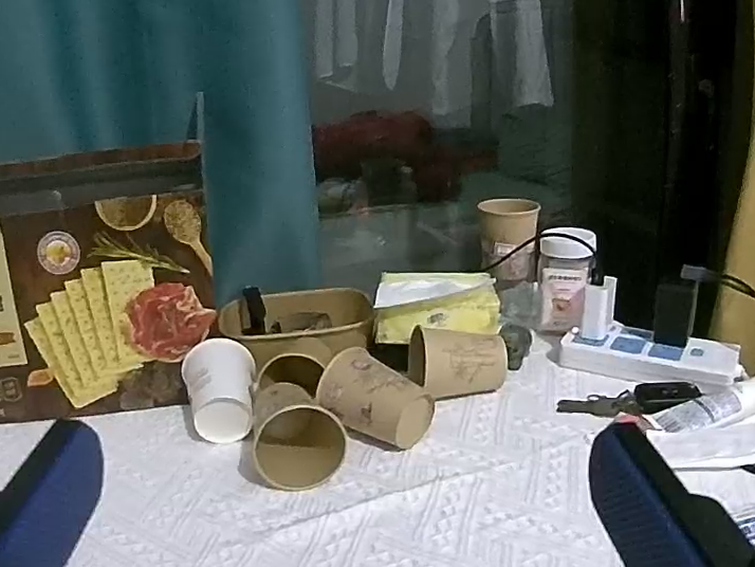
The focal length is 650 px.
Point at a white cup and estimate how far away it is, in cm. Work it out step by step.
Position in the image: (214, 380)
Opposite edges: (186, 391), (254, 391)
Span in pixels = 254 - 186 = 68 px
Physical span ~ 6.2 cm
Depth = focal length * physical span / span in pixels = 650 * 6.2 / 68 = 59.3 cm
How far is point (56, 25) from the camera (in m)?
0.63
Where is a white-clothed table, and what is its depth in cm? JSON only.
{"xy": [489, 550], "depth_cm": 40.9}
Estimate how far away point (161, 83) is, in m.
0.68
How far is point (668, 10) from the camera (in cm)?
102.9
